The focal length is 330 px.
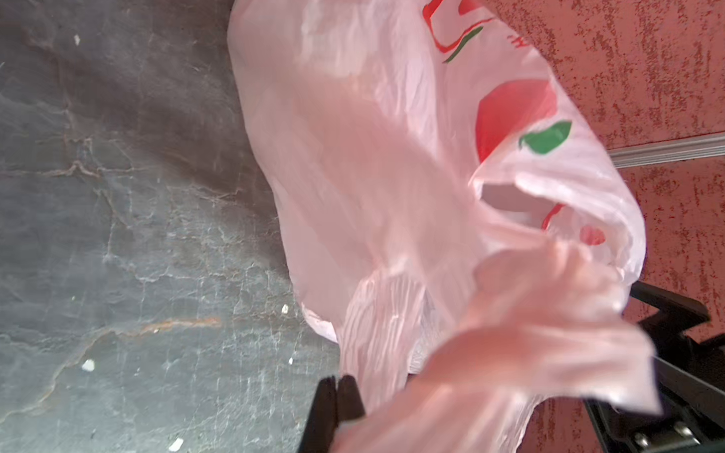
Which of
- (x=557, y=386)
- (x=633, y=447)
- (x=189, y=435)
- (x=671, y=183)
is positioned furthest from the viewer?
(x=671, y=183)

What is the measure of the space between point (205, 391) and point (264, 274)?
0.09 m

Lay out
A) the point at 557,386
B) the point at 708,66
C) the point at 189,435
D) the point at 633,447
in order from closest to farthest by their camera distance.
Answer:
the point at 557,386 < the point at 633,447 < the point at 189,435 < the point at 708,66

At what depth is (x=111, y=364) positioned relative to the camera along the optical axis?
20.0 centimetres

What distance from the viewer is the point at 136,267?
211 millimetres

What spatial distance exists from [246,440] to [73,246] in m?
0.18

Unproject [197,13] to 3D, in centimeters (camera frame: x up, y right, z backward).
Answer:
(15.7, -12.9, -24.5)

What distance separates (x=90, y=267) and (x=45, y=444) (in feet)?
0.29

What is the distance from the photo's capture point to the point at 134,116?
0.21m

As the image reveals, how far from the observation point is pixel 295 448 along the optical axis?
0.31 metres

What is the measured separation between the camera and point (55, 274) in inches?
7.05

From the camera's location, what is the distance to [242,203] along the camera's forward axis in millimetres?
271

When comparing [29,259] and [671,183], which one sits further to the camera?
[671,183]

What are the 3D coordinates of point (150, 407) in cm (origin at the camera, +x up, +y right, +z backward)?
(-11.0, -13.9, -21.7)

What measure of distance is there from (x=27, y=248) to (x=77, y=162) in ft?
0.17

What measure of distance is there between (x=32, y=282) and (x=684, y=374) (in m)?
0.35

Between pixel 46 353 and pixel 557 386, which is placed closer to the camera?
pixel 557 386

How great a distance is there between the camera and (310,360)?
32.3 centimetres

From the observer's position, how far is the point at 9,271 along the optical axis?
0.540 ft

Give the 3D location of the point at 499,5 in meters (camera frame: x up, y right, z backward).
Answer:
(0.344, 0.226, -0.555)

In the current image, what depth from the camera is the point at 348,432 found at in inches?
2.95

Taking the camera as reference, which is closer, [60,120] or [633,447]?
[60,120]

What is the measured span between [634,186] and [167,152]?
961mm
